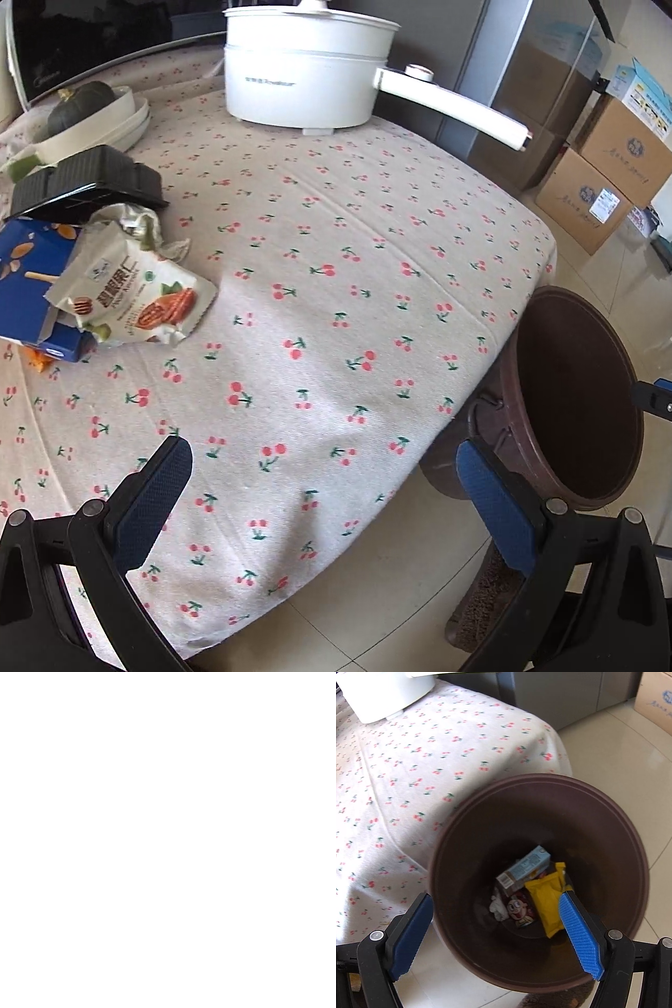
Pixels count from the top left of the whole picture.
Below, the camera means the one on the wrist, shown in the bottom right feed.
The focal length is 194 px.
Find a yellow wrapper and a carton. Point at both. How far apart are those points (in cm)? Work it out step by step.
Yellow wrapper: pixel (547, 895), depth ≈ 37.4 cm
Carton: pixel (524, 870), depth ≈ 39.0 cm
Offset across the image ≈ 6.8 cm
Depth offset = 39.0 − 37.4 = 1.6 cm
Distance = √(offset across the image² + depth offset²) = √(6.8² + 1.6²) = 7.0 cm
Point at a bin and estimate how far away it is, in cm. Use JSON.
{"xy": [470, 846], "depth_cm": 28.6}
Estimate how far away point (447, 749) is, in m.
0.253
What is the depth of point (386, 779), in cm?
25.1
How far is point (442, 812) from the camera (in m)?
0.222
